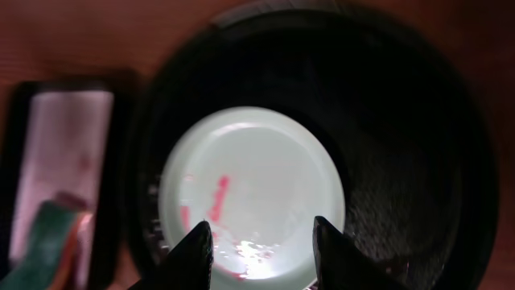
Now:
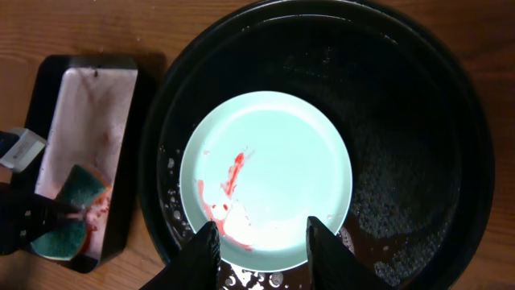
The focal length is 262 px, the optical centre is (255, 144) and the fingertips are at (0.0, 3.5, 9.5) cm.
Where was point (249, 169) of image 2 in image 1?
[235, 193]
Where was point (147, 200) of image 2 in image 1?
[130, 231]
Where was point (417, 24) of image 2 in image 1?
[403, 26]
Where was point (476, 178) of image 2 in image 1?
[478, 193]
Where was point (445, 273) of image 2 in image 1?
out of view
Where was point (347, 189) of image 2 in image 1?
[339, 209]
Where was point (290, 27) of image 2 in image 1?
[267, 40]
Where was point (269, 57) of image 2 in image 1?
[245, 71]
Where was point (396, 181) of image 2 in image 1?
[392, 198]
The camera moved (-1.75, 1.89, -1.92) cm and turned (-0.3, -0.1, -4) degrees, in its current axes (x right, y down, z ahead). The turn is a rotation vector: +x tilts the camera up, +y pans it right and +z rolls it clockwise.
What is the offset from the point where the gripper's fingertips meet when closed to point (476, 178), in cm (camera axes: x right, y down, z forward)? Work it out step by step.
In image 1: (478, 193)
Lens distortion: small
Without the rotation = (478, 193) rotated by (0.3, 0.1, 4) degrees = (475, 207)
Parallax in y = 207 - 178 = 29 px
Pixels from centre = 207 - 144 = 63 px
Depth = (focal length · move down - pixels from centre · move ahead) / parallax = (262 · 1.89 - 63 · (-1.92)) / 29 = (495.18 - (-120.96)) / 29 = 616.14 / 29 = 21.2 cm
Right of the camera ≈ 18.2 cm
Down from the camera ≈ 2.8 cm
From the fingertips = (right, down, depth) - fingertips = (18.2, 2.8, 21.2) - (0.0, 3.5, 9.5) = (18.2, -0.7, 11.7) cm
Is that point where the fingertips would close? no
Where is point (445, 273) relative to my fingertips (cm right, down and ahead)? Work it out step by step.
In image 1: out of view, so can't triangulate
Estimated depth ≈ 21.5 cm
Right of the camera ≈ 15.8 cm
Down from the camera ≈ 10.8 cm
From the fingertips = (right, down, depth) - fingertips = (15.8, 10.8, 21.5) - (0.0, 3.5, 9.5) = (15.8, 7.3, 12.0) cm
Is that point where the fingertips would close? no
